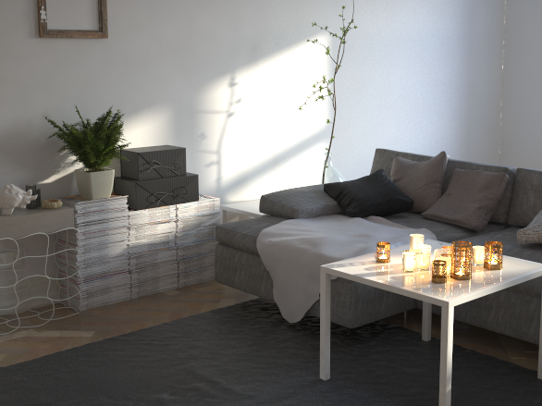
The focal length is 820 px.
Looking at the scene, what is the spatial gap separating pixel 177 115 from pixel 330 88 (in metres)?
1.30

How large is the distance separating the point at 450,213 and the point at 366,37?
192 cm

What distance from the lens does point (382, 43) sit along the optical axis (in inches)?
240

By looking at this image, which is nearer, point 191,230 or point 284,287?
point 284,287

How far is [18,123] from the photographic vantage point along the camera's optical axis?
4.39 m

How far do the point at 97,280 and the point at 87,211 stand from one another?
0.39 meters

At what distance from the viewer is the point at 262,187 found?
218 inches

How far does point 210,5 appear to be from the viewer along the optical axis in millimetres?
5049

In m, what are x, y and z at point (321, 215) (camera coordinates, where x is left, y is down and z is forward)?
(-0.29, 0.07, 4.69)

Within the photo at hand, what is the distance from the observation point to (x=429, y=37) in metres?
6.43

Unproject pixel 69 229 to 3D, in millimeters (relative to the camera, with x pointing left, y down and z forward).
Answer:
(1068, 141, 4470)

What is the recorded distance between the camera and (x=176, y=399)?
335 cm

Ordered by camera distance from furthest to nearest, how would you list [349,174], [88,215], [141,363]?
[349,174]
[88,215]
[141,363]

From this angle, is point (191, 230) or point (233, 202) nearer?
point (191, 230)

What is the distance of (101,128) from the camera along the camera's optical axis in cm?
444

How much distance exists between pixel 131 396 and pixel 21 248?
145 cm

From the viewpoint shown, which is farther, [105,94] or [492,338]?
[105,94]

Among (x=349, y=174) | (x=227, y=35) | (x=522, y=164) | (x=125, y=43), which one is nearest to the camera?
(x=125, y=43)

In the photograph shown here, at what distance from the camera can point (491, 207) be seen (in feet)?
14.7

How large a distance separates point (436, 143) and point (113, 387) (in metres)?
3.96

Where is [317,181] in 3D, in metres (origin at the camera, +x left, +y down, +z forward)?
(-0.31, -0.14, 5.41)

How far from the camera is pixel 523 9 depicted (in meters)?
6.88

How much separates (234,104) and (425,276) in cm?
238
